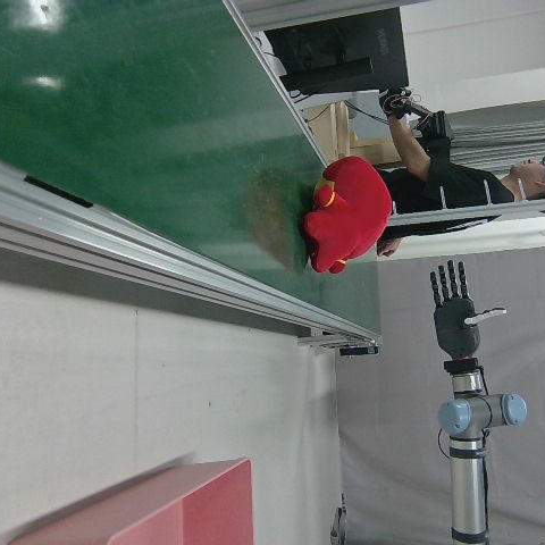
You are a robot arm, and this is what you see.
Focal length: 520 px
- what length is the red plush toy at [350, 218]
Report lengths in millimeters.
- 173mm
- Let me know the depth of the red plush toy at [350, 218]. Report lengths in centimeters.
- 73.8cm
